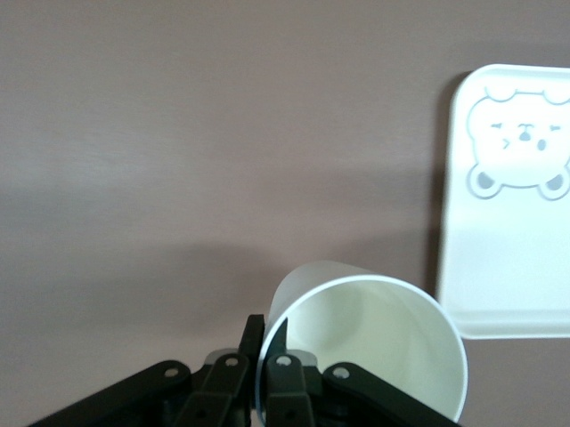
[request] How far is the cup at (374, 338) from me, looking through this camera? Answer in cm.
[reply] 19.7
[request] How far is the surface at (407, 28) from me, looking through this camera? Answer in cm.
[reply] 26.7
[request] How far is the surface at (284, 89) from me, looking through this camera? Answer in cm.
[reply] 26.4
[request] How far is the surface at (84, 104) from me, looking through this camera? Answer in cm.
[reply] 25.3
